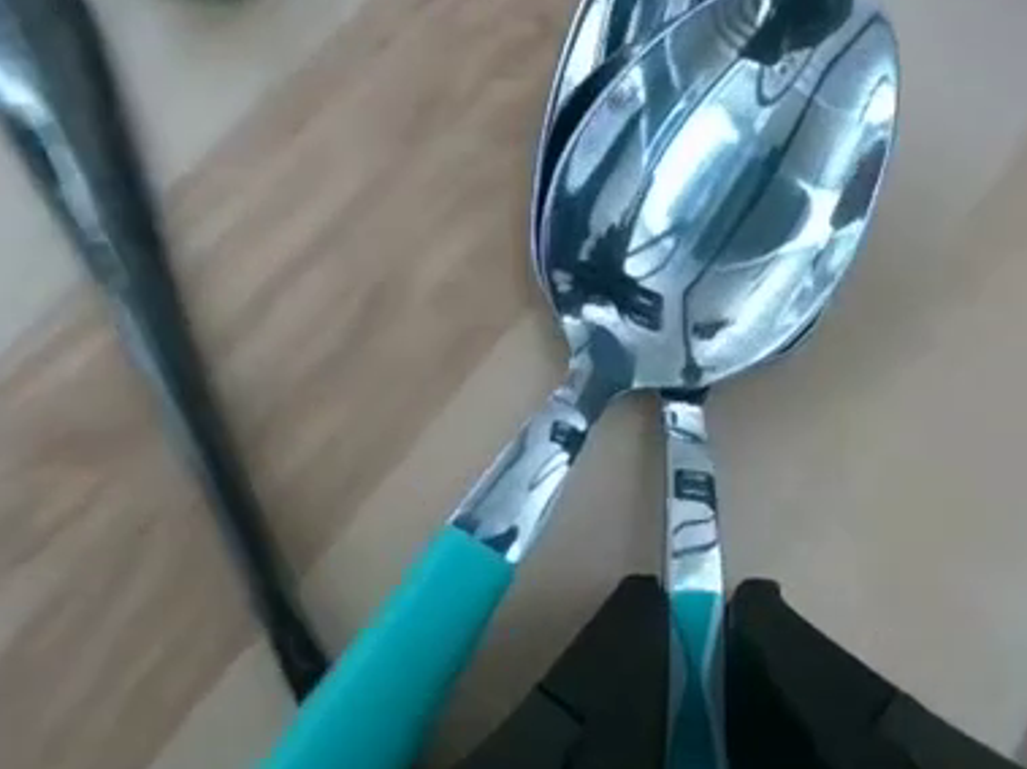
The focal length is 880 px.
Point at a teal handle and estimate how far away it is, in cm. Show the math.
Position in the image: (359, 732)
Edge pixels: (345, 651), (437, 714)
Span in the image = sqrt((437 - 345)^2 + (714 - 651)^2) = 112 px
Physical span ≈ 1.1 cm
Depth = focal length * physical span / span in the image = 880 * 1.1 / 112 = 8.6 cm
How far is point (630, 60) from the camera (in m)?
0.099
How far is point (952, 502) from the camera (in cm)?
11.1
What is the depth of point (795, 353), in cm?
10.8
